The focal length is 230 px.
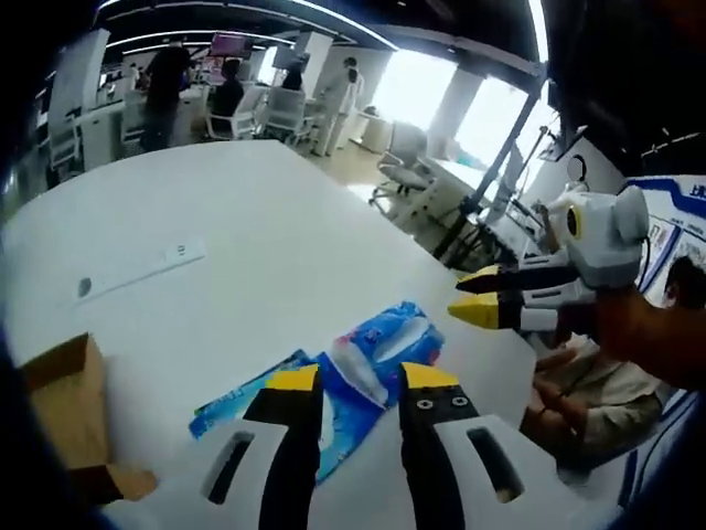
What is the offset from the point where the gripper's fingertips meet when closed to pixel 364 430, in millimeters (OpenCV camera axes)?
(6, 118, 67)

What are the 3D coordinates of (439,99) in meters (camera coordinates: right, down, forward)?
(1.498, -3.130, 3.491)

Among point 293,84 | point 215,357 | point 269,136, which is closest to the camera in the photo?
point 215,357

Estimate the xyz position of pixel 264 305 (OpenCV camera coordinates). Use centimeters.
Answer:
(-13.5, 5.8, 30.0)

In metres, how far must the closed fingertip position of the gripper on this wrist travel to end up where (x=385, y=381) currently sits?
0.139

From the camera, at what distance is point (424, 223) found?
8.648ft

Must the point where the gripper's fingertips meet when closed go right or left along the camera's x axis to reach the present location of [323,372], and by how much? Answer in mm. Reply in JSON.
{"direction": "left", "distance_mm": 37}

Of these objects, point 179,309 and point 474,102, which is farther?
point 474,102

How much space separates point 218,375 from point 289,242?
0.267 metres

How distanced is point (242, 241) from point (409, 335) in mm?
313

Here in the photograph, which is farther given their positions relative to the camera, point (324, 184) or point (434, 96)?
point (434, 96)

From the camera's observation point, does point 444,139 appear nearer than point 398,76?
Yes

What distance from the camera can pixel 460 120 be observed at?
3.456 meters

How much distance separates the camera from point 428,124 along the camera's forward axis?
374.8cm

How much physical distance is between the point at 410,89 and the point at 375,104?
0.809m

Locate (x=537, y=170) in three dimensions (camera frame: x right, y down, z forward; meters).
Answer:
(2.991, -1.568, 2.883)

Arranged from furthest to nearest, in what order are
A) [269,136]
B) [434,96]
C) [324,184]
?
[434,96]
[269,136]
[324,184]

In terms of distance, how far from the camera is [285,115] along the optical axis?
2268mm

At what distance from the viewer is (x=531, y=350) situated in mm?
417

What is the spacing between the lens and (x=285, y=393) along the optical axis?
7.6 cm

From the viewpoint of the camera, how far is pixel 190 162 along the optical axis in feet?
1.670

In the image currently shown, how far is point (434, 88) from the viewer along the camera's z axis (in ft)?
11.311

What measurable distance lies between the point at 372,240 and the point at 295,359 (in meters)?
0.326

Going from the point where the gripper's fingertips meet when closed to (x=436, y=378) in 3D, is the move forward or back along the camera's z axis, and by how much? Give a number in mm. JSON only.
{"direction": "back", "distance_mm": 34}

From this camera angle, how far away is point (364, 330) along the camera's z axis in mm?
269

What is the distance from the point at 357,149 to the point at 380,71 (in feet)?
6.715

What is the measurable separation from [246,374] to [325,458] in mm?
129
